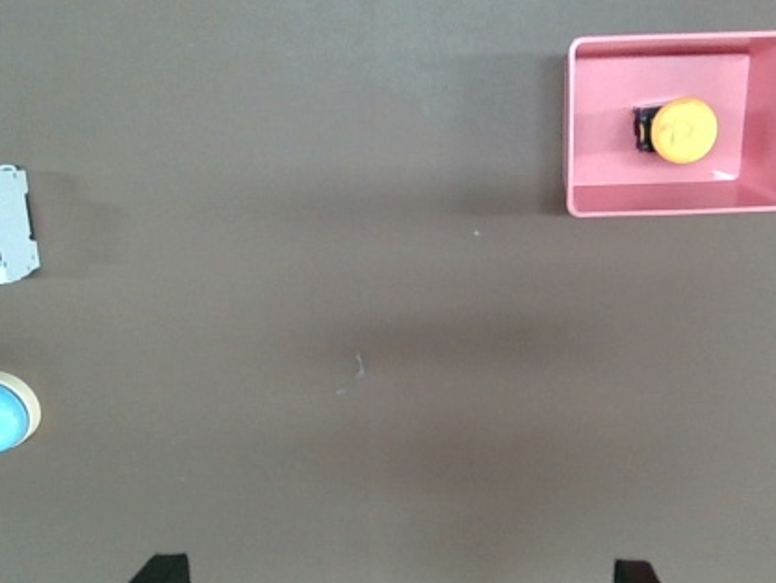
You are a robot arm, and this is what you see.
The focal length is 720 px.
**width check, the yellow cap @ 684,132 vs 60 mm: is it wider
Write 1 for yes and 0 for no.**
0

